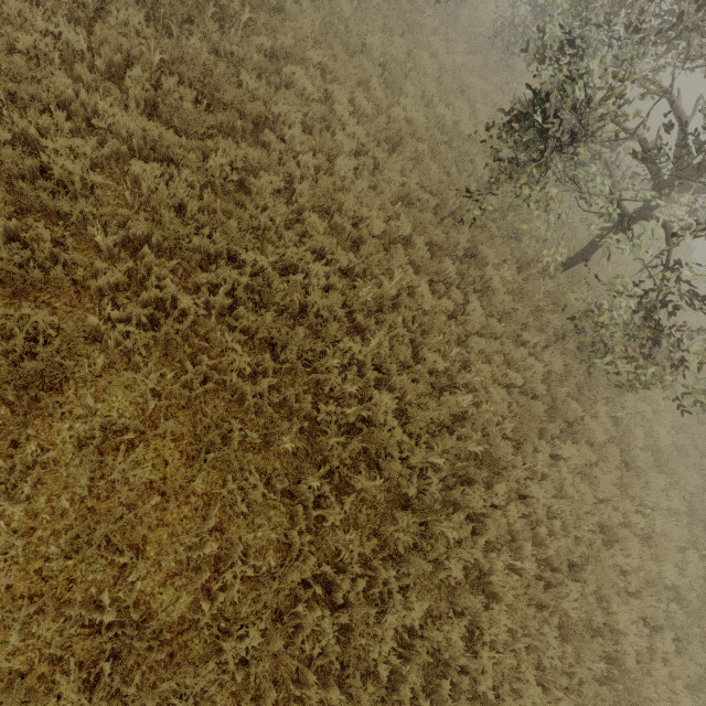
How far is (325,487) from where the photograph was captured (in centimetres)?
472

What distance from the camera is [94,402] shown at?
13.7 ft

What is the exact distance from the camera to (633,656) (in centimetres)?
627

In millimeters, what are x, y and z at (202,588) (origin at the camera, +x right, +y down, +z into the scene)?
(-1720, 2690, 4031)

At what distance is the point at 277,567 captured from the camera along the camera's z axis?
177 inches

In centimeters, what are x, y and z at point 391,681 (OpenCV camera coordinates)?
(50, 433, 465)

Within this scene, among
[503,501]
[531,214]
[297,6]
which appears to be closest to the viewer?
[503,501]

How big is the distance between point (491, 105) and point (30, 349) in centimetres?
1627

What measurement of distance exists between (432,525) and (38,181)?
290 inches

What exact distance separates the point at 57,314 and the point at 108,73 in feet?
14.9

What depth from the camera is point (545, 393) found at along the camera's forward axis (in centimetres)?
837

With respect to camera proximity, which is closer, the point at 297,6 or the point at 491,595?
the point at 491,595

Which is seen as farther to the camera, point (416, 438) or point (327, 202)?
point (327, 202)

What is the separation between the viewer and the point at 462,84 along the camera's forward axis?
13062mm

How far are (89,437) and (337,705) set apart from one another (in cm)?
425

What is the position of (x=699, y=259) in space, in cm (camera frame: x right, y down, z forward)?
(2400, -645, 2442)

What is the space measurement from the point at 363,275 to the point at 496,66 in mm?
16122

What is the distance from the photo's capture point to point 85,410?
4105mm

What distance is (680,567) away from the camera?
28.5 feet

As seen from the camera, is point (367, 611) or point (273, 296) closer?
point (367, 611)

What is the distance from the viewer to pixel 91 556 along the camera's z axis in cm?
367

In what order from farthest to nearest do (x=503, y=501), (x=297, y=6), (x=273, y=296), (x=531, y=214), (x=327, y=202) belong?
(x=531, y=214) > (x=297, y=6) > (x=327, y=202) > (x=503, y=501) > (x=273, y=296)

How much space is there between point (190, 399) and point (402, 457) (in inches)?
132
